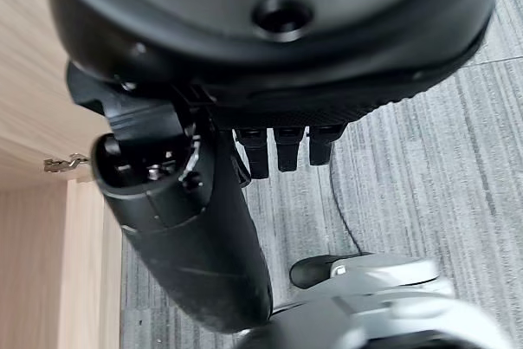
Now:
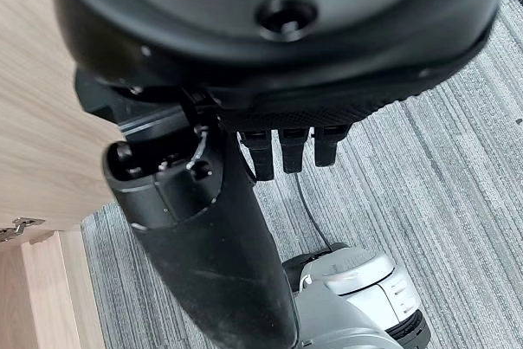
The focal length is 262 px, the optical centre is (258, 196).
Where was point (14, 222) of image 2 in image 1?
[70, 156]
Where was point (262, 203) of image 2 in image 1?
[300, 196]
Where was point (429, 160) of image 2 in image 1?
[483, 191]
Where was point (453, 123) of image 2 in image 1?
[517, 159]
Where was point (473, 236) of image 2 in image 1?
[511, 279]
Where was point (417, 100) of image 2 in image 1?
[484, 128]
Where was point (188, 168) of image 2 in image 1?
moved
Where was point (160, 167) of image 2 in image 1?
on the gripper
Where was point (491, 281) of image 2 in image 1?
[518, 328]
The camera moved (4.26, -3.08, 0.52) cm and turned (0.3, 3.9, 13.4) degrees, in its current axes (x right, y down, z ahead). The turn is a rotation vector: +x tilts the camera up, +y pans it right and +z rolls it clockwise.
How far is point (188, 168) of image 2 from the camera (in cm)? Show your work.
Same point in image 1: it moved, so can't triangulate
Depth by eye ≈ 6.3 cm
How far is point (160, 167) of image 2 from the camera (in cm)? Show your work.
Same point in image 1: it moves with the camera, so can't triangulate
Depth by eye ≈ 6.5 cm
